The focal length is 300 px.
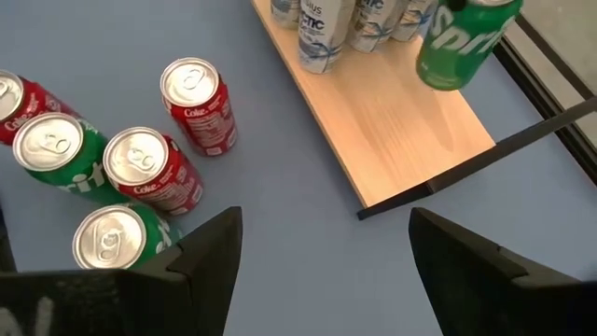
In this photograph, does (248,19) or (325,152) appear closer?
(325,152)

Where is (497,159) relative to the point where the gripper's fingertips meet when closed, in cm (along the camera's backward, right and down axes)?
(-13.1, 14.6, -2.8)

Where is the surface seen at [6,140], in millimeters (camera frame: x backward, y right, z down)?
(-276, -273, -28)

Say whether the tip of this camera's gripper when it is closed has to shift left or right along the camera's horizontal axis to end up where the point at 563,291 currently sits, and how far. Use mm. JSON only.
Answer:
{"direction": "right", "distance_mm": 33}

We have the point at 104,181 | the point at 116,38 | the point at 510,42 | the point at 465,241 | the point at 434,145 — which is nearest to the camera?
the point at 465,241

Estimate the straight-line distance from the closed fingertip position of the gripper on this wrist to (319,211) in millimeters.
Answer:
282

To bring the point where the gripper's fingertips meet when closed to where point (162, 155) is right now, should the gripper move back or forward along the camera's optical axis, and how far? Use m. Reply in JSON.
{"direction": "forward", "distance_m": 0.159}

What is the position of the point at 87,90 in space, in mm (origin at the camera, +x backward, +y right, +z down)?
(-403, -290, -108)

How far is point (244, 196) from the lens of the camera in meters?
0.38

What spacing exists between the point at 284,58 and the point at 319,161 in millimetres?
148

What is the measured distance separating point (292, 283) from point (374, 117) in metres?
0.23

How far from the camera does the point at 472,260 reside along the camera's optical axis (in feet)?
0.23

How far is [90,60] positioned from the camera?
1.370 feet

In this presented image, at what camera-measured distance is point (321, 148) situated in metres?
0.41

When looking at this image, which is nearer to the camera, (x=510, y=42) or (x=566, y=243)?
(x=566, y=243)

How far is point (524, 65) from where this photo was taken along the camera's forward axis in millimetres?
467

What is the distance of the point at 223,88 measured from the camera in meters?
0.30

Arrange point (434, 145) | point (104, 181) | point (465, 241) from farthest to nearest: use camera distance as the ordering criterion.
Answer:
point (434, 145)
point (104, 181)
point (465, 241)

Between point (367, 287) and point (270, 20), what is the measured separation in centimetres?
37.7

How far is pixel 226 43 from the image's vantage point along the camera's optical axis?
45.0 centimetres

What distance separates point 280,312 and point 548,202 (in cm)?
39.9

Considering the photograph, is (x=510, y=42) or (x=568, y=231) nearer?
(x=568, y=231)

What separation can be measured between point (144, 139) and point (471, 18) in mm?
302

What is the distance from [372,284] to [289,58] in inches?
12.17

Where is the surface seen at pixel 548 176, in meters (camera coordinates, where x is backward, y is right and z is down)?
(-0.434, 0.356, 0.009)

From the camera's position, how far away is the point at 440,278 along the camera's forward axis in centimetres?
8.5

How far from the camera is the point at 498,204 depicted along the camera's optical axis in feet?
1.36
